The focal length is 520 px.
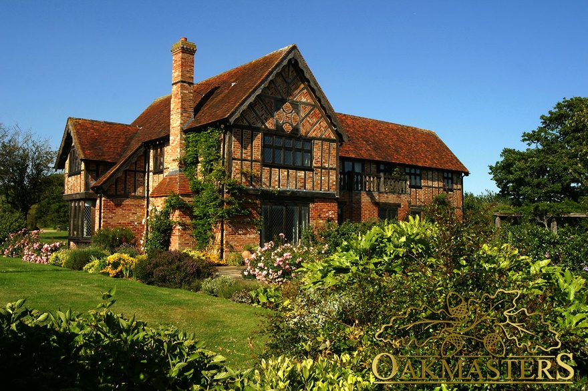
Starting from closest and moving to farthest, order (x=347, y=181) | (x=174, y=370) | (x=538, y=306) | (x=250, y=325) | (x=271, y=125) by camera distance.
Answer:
(x=174, y=370), (x=538, y=306), (x=250, y=325), (x=271, y=125), (x=347, y=181)

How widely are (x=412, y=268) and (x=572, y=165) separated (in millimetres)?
36579

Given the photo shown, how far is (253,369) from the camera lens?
13.3 ft

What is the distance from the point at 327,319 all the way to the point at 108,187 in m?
19.4

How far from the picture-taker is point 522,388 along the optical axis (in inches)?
168

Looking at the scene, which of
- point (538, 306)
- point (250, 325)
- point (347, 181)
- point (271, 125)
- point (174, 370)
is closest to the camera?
point (174, 370)

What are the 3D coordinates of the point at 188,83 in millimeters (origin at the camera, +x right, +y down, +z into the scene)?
(-4478, -4791, 22109)

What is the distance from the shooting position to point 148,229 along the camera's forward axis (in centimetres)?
2316

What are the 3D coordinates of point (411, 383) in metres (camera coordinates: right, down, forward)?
(0.82, 1.31, 3.62)

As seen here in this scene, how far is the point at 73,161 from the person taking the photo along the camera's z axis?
2594 centimetres

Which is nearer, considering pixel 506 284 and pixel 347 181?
pixel 506 284

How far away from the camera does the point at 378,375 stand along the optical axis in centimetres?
370

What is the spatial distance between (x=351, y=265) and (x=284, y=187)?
15.6 meters

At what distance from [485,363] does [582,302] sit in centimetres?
183

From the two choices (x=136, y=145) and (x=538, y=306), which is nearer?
(x=538, y=306)

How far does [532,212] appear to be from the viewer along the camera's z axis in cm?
2411

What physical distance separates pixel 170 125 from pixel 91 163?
175 inches

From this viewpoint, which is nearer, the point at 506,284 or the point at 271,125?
the point at 506,284

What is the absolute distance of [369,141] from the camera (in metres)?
30.2

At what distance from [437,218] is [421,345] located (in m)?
1.44

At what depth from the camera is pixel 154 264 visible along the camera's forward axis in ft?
50.7

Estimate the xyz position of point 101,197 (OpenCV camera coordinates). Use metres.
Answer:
(-8.40, 0.07, 22.73)

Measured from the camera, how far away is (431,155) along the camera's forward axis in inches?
1302
